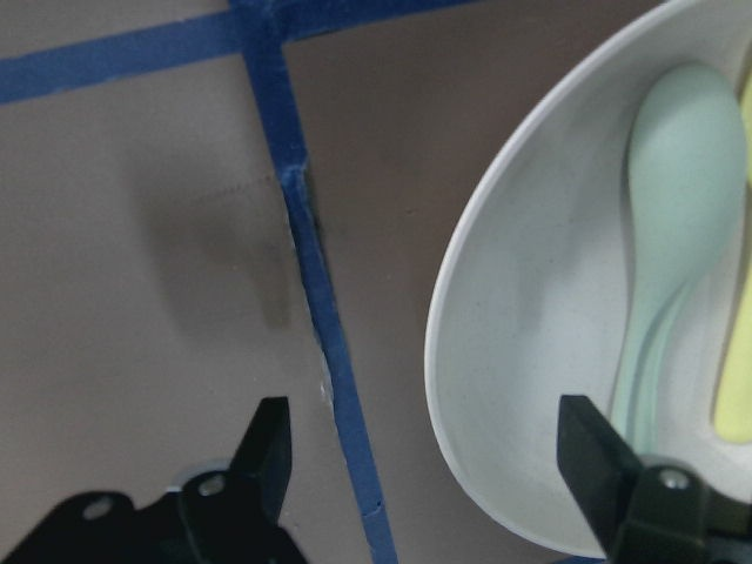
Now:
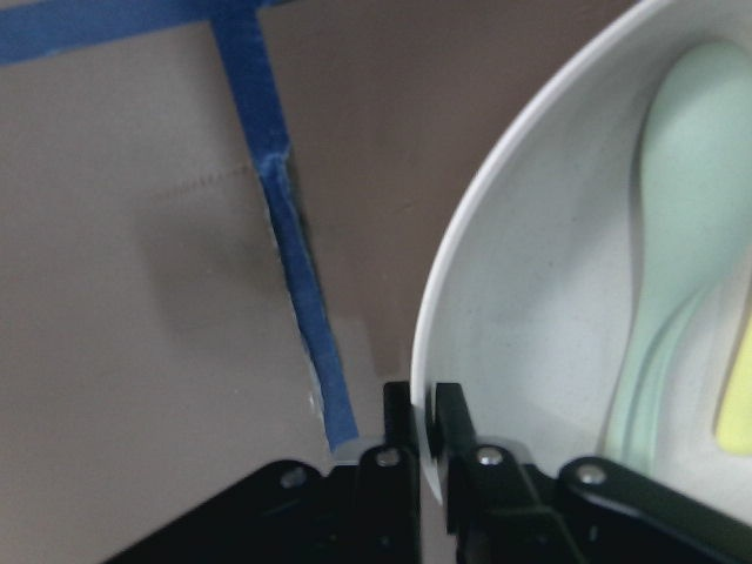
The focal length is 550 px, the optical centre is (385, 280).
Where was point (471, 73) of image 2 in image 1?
[465, 97]
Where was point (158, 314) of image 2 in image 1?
[188, 306]
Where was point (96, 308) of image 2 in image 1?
[136, 299]
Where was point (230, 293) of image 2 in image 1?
[253, 288]
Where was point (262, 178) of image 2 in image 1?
[283, 186]
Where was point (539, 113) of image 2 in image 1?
[525, 132]
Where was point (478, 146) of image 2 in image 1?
[472, 160]
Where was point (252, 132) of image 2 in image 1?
[275, 147]
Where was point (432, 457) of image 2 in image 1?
moved
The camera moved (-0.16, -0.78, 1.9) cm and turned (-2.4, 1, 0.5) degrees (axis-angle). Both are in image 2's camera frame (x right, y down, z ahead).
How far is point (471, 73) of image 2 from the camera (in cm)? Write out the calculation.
Same point in image 1: (465, 97)
Lens distortion: small
Without the rotation = (465, 97) rotated by (2.4, -1, -0.5) degrees = (455, 71)
Parallax in x = 455 − 471 = -16 px
Pixels from centre = 455 − 385 = 70 px
Depth = (focal length × move right − pixels from centre × move ahead) / parallax = (550 × (-0.16) − 70 × 1.9) / (-16) = (-88 − 133) / (-16) = -221 / (-16) = 13.8 cm
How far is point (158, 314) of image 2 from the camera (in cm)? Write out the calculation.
Same point in image 1: (188, 306)
Lens distortion: small
Without the rotation = (188, 306) rotated by (2.4, -1, -0.5) degrees = (177, 285)
Parallax in y = 285 − 314 = -29 px
Pixels from centre = 285 − 280 = 5 px
Depth = (focal length × move down − pixels from centre × move ahead) / parallax = (550 × (-0.78) − 5 × 1.9) / (-29) = (-429 − 9.5) / (-29) = -438.5 / (-29) = 15.1 cm
